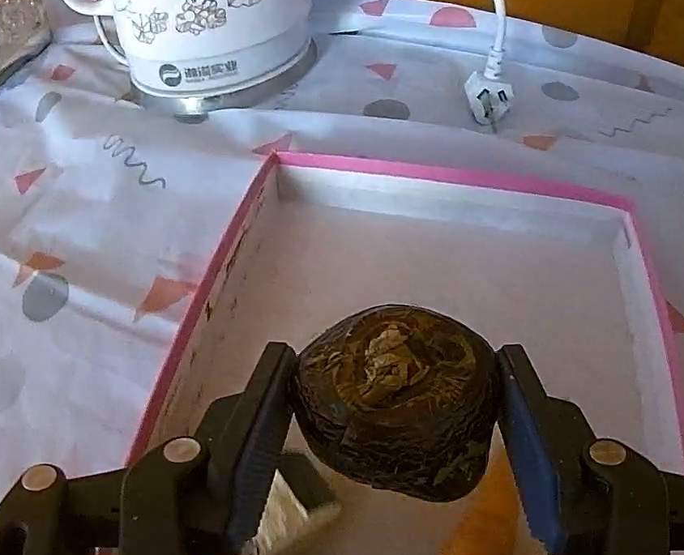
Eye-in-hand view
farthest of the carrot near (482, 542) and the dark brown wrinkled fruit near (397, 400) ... The carrot.
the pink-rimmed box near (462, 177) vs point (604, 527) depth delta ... 17.2 centimeters.
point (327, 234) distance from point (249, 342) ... 6.8 centimeters.
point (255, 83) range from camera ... 32.2 centimeters.
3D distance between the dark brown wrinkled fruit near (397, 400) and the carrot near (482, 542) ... 7.8 centimeters.
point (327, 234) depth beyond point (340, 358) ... 13.4 centimeters.
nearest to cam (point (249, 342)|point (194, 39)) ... Point (249, 342).
